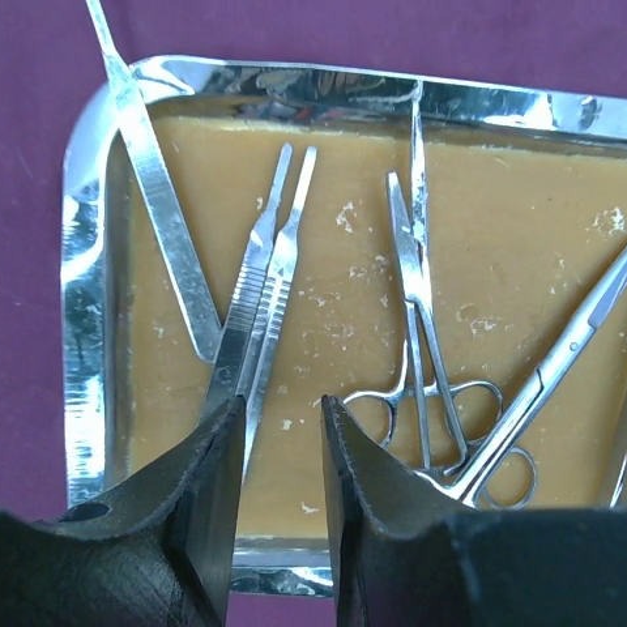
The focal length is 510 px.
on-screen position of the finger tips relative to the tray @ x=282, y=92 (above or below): below
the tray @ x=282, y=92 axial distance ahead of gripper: 81 mm
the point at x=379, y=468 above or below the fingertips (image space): below
